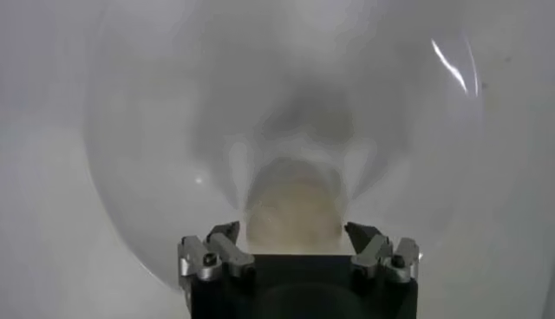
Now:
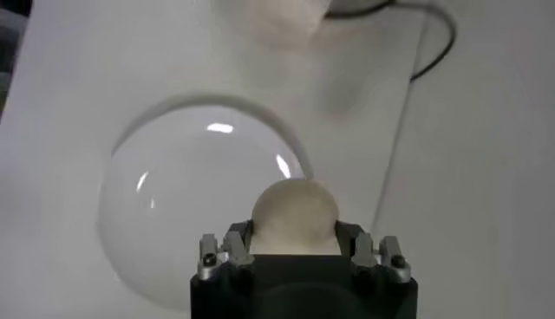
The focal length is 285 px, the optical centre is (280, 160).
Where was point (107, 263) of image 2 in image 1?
[128, 241]
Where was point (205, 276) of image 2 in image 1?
on the gripper
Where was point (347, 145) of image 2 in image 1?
out of view
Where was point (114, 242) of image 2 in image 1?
[132, 202]
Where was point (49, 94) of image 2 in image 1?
out of view
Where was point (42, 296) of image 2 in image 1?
[30, 301]
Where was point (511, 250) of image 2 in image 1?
out of view
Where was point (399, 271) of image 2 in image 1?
on the gripper
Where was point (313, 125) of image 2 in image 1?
out of view
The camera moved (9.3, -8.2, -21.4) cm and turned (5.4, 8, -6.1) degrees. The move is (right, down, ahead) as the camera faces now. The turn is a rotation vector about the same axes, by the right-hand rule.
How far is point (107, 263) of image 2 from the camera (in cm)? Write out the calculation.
Same point in image 1: (128, 241)
Lens distortion: small
Corrected for the turn = (128, 241) rotated by (-5.4, -8, 6.1) degrees = (56, 259)
Parallax in x = 56 - 107 = -51 px
Pixels from centre = 56 - 280 = -224 px
Depth = (focal length × move right - pixels from centre × move ahead) / parallax = (285 × 9.3 - (-224) × (-21.4)) / (-51) = (2650.5 - 4793.6) / (-51) = -2143.1 / (-51) = 42.0 cm
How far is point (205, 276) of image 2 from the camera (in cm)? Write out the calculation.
Same point in image 1: it moves with the camera, so can't triangulate
Depth ≈ 14.2 cm
